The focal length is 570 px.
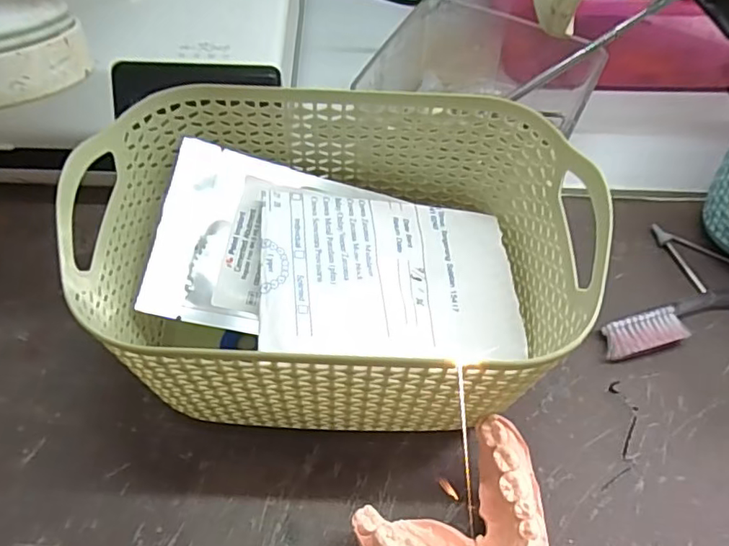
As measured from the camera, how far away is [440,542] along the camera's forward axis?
200 millimetres

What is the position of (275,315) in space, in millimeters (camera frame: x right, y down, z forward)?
(-32, 16, 204)

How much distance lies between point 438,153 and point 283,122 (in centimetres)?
6.6

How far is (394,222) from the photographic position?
243 mm

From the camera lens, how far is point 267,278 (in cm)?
21.3

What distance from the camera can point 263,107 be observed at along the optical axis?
0.23 m

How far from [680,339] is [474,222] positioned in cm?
10.9

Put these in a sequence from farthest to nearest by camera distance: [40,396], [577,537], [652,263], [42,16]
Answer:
[652,263], [40,396], [577,537], [42,16]

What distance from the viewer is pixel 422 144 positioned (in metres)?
0.24

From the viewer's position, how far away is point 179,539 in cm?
20.6

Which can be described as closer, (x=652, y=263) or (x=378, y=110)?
(x=378, y=110)

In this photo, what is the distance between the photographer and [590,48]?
0.29 metres

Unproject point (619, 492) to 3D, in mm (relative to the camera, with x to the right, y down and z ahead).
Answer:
(103, 89, 225)

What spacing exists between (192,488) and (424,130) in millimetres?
172

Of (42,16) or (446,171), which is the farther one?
(446,171)

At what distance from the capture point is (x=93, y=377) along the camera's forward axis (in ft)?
0.78

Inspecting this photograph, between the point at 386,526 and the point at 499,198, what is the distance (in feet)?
0.48

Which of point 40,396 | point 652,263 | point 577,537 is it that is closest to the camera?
point 577,537

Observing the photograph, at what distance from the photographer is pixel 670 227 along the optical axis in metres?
0.30

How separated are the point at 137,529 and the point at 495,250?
18.4 centimetres

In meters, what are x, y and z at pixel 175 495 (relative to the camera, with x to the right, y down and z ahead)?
(-0.075, 0.088, 0.216)

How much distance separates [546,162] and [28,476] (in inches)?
9.40

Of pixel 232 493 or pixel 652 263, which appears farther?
pixel 652 263
